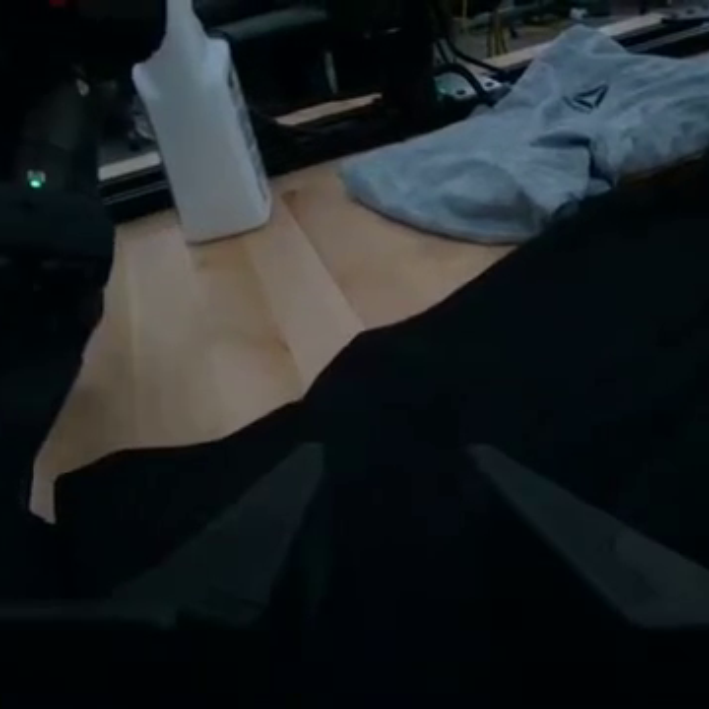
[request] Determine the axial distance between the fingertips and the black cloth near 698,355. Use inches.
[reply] 7.1 inches.
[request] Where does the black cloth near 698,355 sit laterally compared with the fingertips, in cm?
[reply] Right by 15.8 centimeters.
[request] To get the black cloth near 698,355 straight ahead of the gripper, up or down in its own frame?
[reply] Down.
